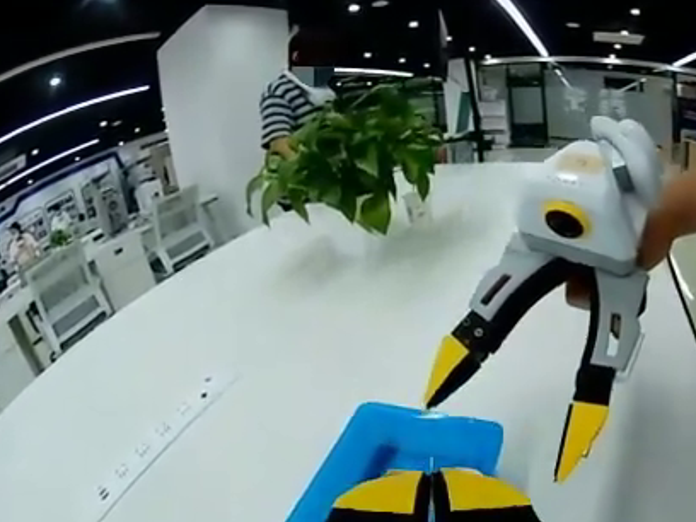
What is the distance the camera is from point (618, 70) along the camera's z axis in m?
4.024

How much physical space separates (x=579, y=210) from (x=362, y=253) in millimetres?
633

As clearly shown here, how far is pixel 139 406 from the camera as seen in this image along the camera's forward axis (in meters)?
0.435

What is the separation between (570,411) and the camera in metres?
0.157

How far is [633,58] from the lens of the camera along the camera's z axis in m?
3.758

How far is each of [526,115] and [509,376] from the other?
6.216m

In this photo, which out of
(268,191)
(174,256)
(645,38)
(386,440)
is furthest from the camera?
(645,38)

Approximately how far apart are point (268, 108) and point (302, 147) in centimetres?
80.2

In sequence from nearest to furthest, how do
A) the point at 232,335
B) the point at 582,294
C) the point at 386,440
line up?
the point at 582,294, the point at 386,440, the point at 232,335

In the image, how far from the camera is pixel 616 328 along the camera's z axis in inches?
6.29

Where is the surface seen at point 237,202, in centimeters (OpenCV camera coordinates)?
(-97.0, -52.1, 302.5)

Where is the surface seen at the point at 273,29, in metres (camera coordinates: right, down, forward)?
(-0.915, -2.430, 3.198)

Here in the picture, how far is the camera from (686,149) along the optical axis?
3.284 metres

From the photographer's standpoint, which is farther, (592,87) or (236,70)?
(592,87)

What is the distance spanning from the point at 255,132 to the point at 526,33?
4186mm

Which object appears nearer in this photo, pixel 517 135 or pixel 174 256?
pixel 174 256

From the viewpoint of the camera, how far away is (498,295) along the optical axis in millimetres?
212

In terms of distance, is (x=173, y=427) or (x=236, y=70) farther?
(x=236, y=70)

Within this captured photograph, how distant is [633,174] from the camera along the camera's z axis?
138mm

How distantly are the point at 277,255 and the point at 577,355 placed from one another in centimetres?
73.2

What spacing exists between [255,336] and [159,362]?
0.186 metres

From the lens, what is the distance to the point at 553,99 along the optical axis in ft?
16.009

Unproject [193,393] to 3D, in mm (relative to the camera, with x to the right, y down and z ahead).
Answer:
(-220, 169, 441)
